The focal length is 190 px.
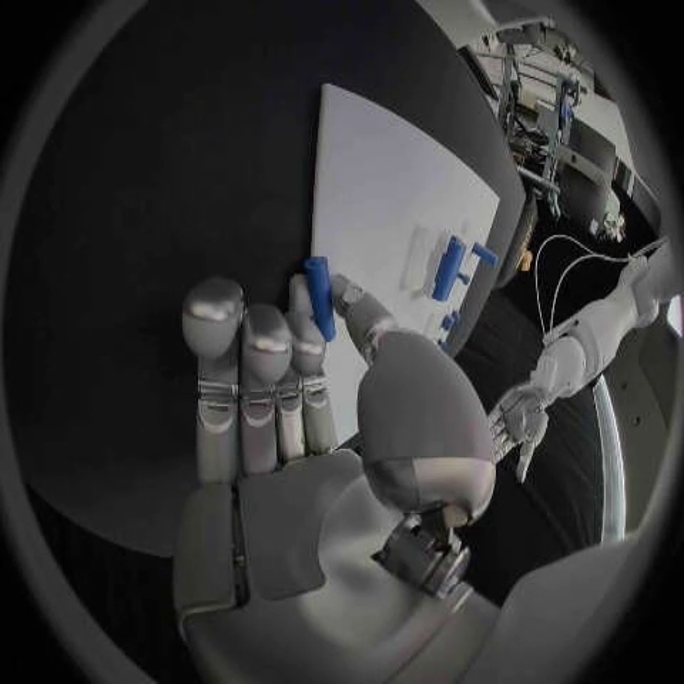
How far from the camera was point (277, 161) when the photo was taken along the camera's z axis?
0.085 m

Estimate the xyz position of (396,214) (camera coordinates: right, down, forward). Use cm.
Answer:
(5.1, -8.5, 14.3)

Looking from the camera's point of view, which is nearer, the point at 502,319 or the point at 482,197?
the point at 482,197

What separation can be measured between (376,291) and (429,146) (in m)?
0.121

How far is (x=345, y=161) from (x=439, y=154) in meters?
0.108

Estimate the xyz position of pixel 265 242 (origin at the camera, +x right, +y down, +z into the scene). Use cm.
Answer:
(-4.3, -4.8, 10.7)

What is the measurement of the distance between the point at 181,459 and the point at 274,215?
213 millimetres

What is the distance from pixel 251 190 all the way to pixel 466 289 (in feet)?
1.457

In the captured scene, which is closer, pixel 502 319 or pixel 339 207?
pixel 339 207

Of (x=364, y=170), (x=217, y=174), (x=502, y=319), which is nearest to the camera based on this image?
(x=217, y=174)

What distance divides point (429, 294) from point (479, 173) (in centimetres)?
16.1

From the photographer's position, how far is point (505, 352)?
54.93 inches

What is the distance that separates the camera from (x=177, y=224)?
72 millimetres

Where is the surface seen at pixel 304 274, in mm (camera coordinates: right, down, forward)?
(-23, -39, 134)

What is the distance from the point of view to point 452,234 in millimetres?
205

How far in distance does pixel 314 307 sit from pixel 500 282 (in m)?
1.621

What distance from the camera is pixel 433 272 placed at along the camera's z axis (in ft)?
0.733

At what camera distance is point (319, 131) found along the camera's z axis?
0.277ft

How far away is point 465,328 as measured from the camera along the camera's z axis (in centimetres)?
57.0

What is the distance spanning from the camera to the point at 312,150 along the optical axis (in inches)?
3.59

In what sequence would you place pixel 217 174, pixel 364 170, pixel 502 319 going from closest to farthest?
pixel 217 174 → pixel 364 170 → pixel 502 319

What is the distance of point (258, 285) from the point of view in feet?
0.392

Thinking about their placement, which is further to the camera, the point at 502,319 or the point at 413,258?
the point at 502,319
